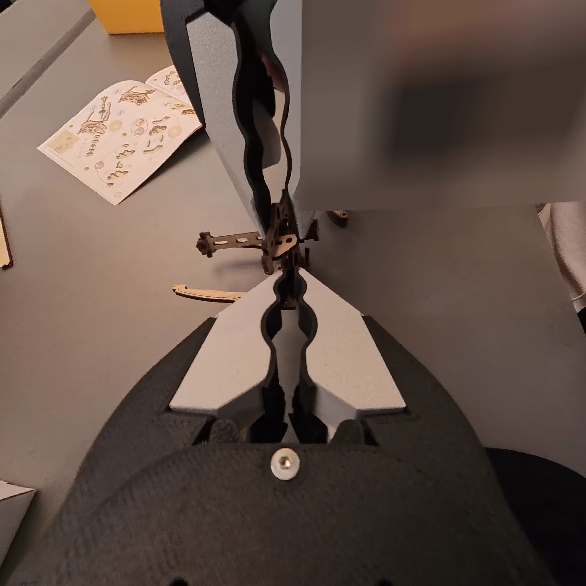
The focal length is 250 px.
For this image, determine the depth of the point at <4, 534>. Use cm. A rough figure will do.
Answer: around 13 cm
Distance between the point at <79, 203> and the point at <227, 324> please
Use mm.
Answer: around 248 mm
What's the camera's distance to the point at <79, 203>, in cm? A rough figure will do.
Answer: around 23 cm
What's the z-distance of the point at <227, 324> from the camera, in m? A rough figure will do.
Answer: around 0.09 m
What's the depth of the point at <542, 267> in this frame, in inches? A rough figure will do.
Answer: around 8 in
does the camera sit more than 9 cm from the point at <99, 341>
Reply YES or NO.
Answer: YES
